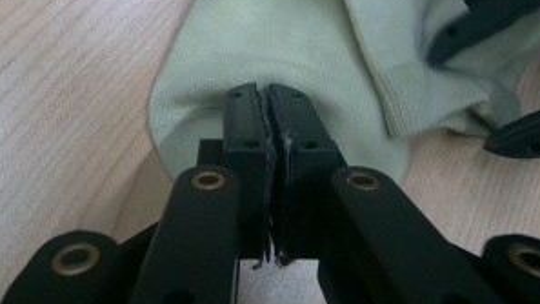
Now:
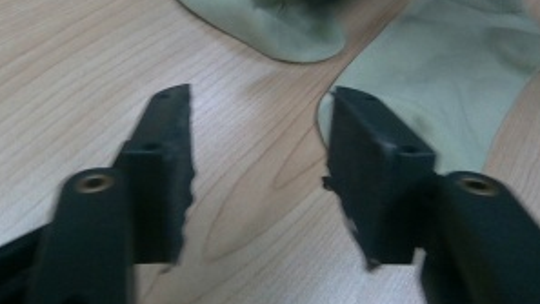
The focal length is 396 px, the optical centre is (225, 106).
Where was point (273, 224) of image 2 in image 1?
hidden
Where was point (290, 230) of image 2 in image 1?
hidden
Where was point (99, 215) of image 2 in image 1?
on the gripper
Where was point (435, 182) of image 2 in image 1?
on the gripper
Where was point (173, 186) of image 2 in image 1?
on the gripper
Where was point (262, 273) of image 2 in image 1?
hidden
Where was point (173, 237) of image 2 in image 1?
on the gripper
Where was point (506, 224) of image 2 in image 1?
on the gripper
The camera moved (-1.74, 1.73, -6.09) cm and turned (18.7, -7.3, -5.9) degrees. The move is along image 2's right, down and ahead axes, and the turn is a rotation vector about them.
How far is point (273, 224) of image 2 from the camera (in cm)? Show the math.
Same point in image 1: hidden, so can't triangulate
Estimated depth ~ 14.9 cm
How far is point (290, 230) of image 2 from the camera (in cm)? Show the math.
Same point in image 1: hidden, so can't triangulate
Estimated depth ~ 14.8 cm
